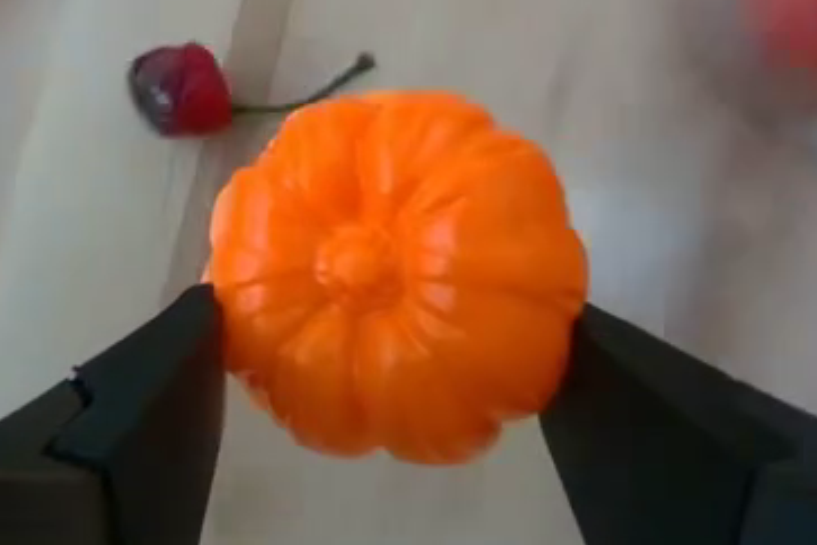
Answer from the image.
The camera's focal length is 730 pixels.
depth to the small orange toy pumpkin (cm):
9.6
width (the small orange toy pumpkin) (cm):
5.1
